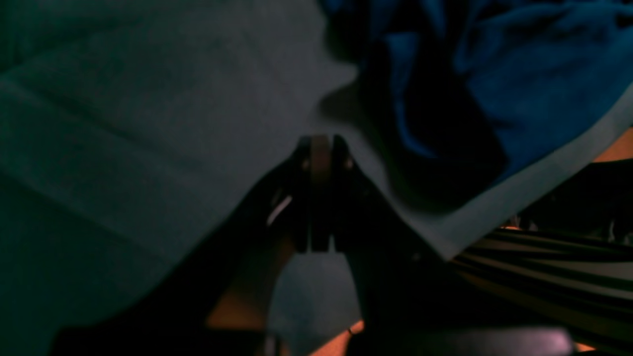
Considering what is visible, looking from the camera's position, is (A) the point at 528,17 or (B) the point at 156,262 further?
(A) the point at 528,17

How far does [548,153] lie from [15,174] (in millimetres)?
281

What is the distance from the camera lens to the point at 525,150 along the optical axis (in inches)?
6.62

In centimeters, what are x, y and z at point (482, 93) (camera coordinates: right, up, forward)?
(10.1, 5.5, 16.7)

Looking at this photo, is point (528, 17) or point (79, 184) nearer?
point (79, 184)

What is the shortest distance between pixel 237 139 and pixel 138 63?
5.5 cm

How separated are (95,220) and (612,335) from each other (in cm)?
29.8

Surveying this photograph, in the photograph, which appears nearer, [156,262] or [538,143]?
[156,262]

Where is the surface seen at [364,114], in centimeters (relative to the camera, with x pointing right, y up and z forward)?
(2.3, 3.6, 14.5)

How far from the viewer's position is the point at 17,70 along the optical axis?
0.110 metres

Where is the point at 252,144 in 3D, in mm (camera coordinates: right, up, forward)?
(-33, 18, 130)

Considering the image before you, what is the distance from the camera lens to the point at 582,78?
0.616 ft

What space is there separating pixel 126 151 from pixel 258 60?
0.242ft

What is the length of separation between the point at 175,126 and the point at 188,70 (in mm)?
27

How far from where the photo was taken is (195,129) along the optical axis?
0.410ft

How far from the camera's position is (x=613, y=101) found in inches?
7.54

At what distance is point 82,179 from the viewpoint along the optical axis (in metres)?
0.114

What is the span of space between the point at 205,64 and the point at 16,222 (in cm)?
10.3

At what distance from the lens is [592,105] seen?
0.610 feet

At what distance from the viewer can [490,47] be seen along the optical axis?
172 millimetres

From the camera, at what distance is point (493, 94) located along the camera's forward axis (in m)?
0.168
